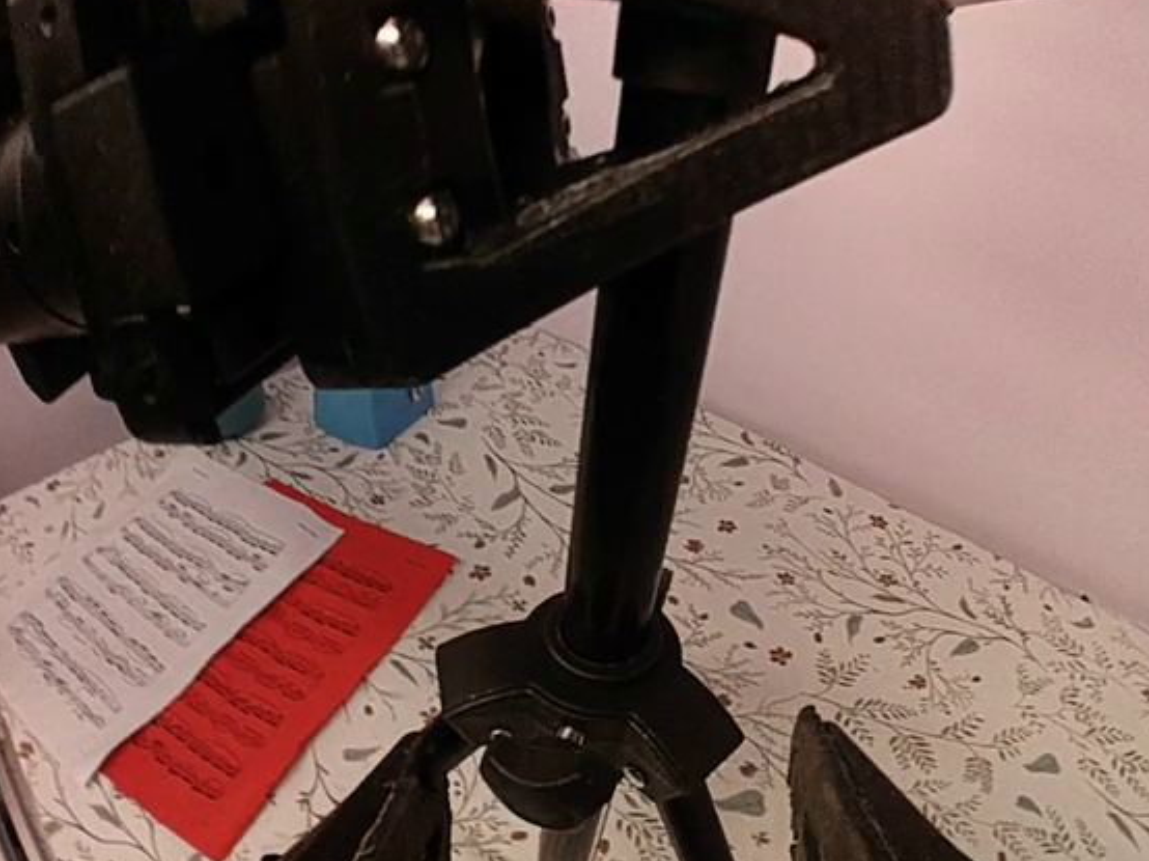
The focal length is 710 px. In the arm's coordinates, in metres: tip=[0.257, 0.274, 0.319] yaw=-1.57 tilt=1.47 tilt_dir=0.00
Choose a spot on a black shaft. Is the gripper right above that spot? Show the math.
Black shaft: at (693, 824)
Going straight down, the gripper lands: below the image
Offset right in the image ≈ 0.019 m
Offset up in the image ≈ 0.016 m
Image right, in the arm's axes = (cos(yaw), sin(yaw)) = (cos(-1.57), sin(-1.57)) = (0.001, -1.000)
Image up, in the arm's axes = (-sin(yaw), cos(yaw)) = (1.000, 0.001)
Move = offset right × image right + offset up × image up = 0.019 × (0.001, -1.000) + 0.016 × (1.000, 0.001) = (0.016, -0.019) m
Target = tip + move = (0.257, 0.274) + (0.016, -0.019) = (0.273, 0.255) m
Distance to move = √(0.016² + (-0.019)²) = 0.025 m
Lined up (within 0.02 m)? 0.025 ≥ 0.02, so no
